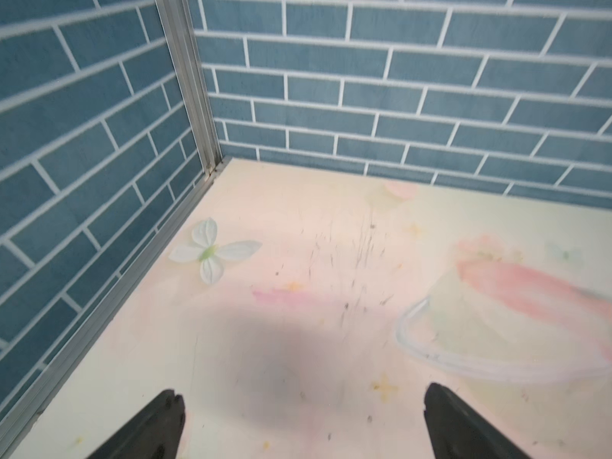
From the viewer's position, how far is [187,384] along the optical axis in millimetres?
225

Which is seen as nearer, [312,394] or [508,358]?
[312,394]

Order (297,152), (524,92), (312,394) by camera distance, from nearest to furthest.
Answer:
(312,394) → (524,92) → (297,152)

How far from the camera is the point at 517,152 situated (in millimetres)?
407

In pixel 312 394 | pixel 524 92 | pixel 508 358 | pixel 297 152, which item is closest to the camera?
pixel 312 394

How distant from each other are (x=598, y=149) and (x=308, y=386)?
505 millimetres

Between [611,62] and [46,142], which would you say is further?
[611,62]

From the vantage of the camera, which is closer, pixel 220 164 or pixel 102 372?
pixel 102 372

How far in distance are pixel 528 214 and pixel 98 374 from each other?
22.39 inches

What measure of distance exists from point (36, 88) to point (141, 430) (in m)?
0.32

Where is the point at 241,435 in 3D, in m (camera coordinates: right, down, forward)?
(-0.052, 0.157, 0.199)

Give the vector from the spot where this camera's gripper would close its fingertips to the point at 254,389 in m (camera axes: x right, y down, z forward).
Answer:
(-0.045, 0.079, 0.131)

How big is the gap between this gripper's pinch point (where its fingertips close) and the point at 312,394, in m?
0.15

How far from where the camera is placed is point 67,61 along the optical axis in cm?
26.6

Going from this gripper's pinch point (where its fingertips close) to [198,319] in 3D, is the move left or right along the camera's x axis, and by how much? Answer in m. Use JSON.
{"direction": "left", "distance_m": 0.114}

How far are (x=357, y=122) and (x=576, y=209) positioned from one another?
357mm

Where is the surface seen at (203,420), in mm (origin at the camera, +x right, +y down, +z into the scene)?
(-86, 150, 206)

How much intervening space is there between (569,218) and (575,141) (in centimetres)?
10.3

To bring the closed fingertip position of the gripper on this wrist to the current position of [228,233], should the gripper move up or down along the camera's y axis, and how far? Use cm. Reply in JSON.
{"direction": "up", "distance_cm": 5.0}

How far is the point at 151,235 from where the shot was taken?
411mm

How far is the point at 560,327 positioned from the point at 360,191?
0.934 feet

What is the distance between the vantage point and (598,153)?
383mm

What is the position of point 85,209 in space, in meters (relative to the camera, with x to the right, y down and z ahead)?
(-0.258, -0.022, 0.299)

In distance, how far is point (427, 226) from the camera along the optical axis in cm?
37.2

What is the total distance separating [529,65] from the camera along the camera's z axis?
1.124ft

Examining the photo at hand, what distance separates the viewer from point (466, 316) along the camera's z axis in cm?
27.6

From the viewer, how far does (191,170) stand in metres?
0.49
